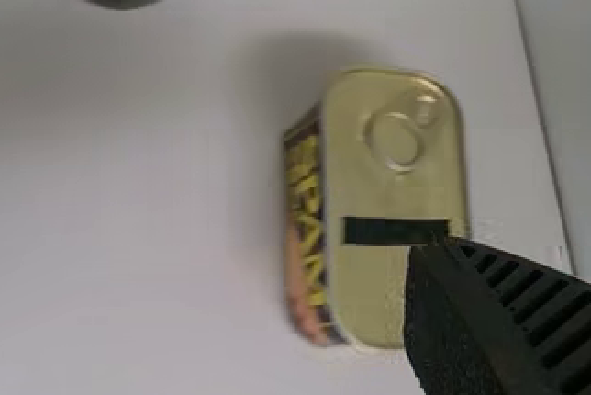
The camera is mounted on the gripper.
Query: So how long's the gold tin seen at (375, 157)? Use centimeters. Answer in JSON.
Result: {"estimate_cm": 9.8}
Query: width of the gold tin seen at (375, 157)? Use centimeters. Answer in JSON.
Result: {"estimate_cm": 6.3}
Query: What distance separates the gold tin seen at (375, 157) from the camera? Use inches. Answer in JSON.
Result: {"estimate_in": 9.9}
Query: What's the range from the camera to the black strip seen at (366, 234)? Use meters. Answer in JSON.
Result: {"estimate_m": 0.246}
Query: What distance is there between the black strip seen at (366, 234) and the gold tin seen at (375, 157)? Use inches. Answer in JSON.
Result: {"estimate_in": 1.1}
